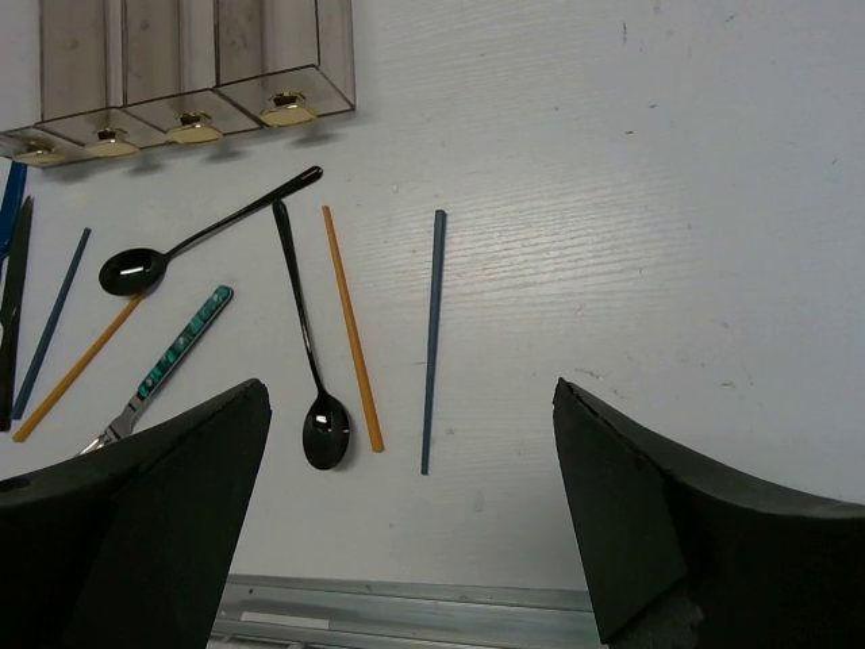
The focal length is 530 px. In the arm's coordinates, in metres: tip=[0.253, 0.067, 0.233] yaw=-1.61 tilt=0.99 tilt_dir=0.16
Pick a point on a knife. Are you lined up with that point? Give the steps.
Knife: pixel (122, 426)
Going straight down, the gripper lands at: (515, 381)
Gap right in the image: about -0.326 m
Gap up in the image: about -0.044 m
Image right, in the arm's axes = (cos(yaw), sin(yaw)) = (cos(-1.61), sin(-1.61)) = (-0.039, -0.999)
Image up, in the arm's axes = (-sin(yaw), cos(yaw)) = (0.999, -0.039)
Move = gap right * image right + gap up * image up = -0.326 * (-0.039, -0.999) + (-0.044) * (0.999, -0.039) = (-0.031, 0.327) m
Goal = tip + move = (0.253, 0.067) + (-0.031, 0.327) = (0.222, 0.394) m
Distance to move = sqrt((-0.031)^2 + 0.327^2) = 0.328 m
Lined up (within 0.02 m)? 0.328 >= 0.02, so no
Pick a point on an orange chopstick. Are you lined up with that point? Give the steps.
Orange chopstick: pixel (376, 440)
Going straight down, the gripper lands at: (515, 381)
Gap right in the image: about -0.099 m
Gap up in the image: about -0.044 m
Image right, in the arm's axes = (cos(yaw), sin(yaw)) = (cos(-1.61), sin(-1.61)) = (-0.039, -0.999)
Image up, in the arm's axes = (-sin(yaw), cos(yaw)) = (0.999, -0.039)
Move = gap right * image right + gap up * image up = -0.099 * (-0.039, -0.999) + (-0.044) * (0.999, -0.039) = (-0.040, 0.101) m
Goal = tip + move = (0.253, 0.067) + (-0.040, 0.101) = (0.213, 0.168) m
Distance to move = sqrt((-0.040)^2 + 0.101^2) = 0.109 m
Lined up (within 0.02 m)? 0.109 >= 0.02, so no
